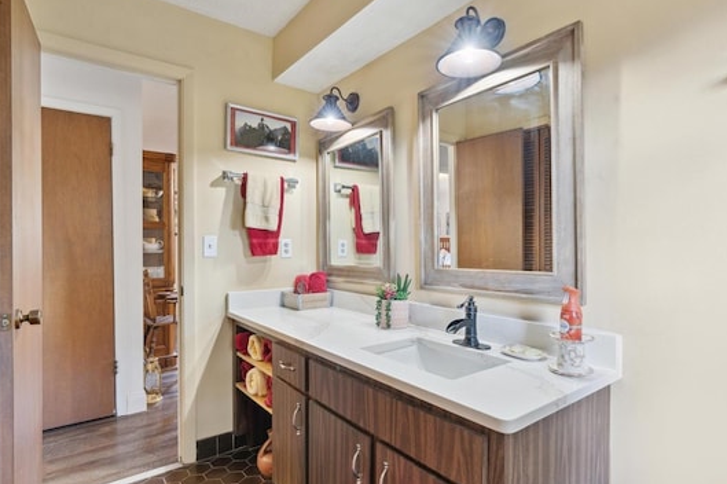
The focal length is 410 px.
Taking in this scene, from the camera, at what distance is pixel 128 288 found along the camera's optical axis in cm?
292

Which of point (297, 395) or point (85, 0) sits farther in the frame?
point (85, 0)

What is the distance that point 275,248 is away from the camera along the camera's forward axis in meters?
2.44

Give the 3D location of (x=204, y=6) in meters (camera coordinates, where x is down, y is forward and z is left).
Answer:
(-1.23, 2.23, 0.83)

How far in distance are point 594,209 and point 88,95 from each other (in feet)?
10.1

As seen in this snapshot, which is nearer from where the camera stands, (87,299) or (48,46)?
(48,46)

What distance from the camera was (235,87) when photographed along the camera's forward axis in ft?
7.90

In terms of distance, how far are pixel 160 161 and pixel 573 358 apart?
4.46 metres

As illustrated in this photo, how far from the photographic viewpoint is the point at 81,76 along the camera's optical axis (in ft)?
9.08

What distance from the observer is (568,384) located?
3.52ft

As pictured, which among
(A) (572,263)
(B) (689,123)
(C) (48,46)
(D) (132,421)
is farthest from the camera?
(D) (132,421)

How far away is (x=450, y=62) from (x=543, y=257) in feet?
2.53

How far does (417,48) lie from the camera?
1929 millimetres

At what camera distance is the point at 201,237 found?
2.26 meters

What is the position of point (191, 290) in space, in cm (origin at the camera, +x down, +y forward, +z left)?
(26, 223, 91)

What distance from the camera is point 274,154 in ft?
8.20

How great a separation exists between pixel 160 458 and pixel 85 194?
174 centimetres

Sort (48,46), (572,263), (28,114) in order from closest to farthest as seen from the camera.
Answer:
1. (572,263)
2. (28,114)
3. (48,46)

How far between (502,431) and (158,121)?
410 centimetres

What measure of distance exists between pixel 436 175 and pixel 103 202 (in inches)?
90.6

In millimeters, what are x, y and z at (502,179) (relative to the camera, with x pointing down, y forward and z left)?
(-243, 1574, -547)

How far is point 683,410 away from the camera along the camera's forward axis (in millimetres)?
1070

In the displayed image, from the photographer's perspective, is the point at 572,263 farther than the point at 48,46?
No
